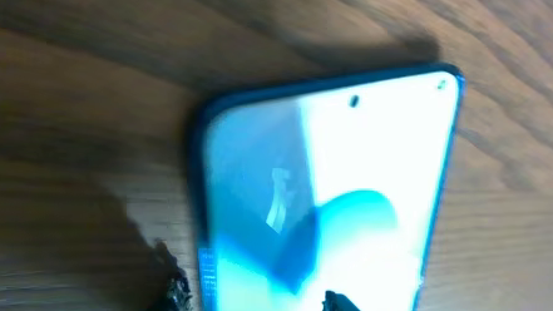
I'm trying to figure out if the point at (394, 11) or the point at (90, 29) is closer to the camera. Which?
the point at (90, 29)
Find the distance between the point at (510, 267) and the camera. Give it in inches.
7.9 inches
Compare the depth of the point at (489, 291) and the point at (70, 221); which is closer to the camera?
the point at (70, 221)
